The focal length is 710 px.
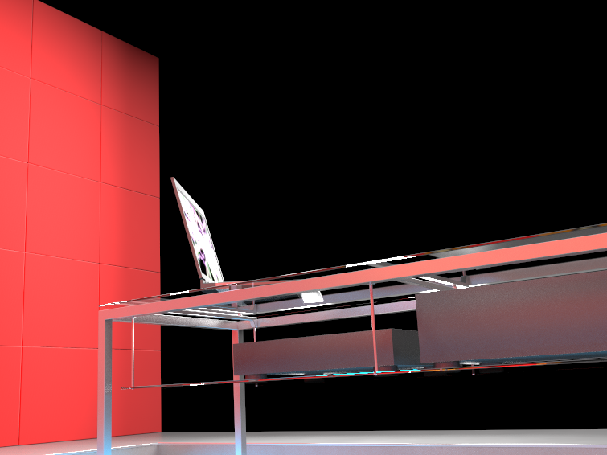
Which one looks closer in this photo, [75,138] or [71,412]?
[71,412]

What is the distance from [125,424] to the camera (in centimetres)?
413

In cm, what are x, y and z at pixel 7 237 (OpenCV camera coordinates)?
(-155, 5, 370)

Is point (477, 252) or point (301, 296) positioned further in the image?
point (301, 296)

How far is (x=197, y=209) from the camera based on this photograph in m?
1.95

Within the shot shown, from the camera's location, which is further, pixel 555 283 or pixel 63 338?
pixel 63 338

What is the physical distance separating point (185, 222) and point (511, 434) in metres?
1.82

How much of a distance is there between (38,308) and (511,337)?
3041 mm

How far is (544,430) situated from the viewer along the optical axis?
3.02m

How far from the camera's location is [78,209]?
412 cm

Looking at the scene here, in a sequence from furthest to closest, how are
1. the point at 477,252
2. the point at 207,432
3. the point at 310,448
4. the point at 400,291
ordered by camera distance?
the point at 207,432 > the point at 310,448 > the point at 400,291 > the point at 477,252

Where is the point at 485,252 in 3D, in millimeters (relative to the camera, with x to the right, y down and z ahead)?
(316, 43, 1247)

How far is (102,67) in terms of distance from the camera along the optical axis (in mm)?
4469

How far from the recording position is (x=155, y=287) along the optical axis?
14.8 feet

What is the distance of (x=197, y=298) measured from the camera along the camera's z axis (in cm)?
161

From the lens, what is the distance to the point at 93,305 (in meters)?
4.09

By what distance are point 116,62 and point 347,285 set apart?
3626mm

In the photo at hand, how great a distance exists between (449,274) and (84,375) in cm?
295

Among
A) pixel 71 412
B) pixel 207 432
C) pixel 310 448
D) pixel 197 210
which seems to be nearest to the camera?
pixel 197 210

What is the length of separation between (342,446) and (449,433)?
0.60 m

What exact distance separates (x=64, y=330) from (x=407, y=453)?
2.17m

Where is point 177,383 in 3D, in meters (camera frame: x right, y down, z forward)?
(-0.78, 0.96, 4.34)

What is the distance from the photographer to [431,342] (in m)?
1.44
